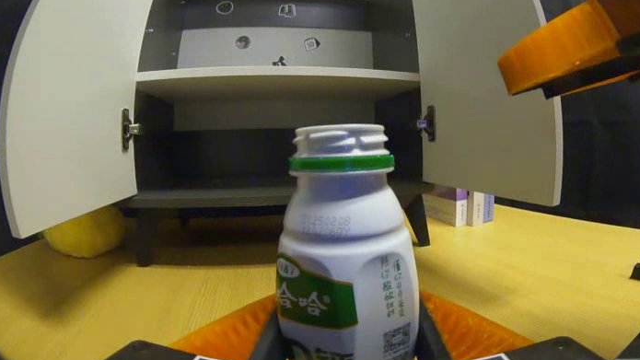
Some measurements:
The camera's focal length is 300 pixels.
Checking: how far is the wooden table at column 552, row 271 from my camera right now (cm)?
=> Approximately 33.4 cm.
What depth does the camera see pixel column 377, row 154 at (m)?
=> I'd estimate 0.093 m.
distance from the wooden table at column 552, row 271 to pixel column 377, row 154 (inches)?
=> Straight line: 17.9 in.
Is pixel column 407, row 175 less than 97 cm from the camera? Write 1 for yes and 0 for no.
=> 1
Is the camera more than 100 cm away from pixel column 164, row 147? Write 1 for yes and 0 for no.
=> 0
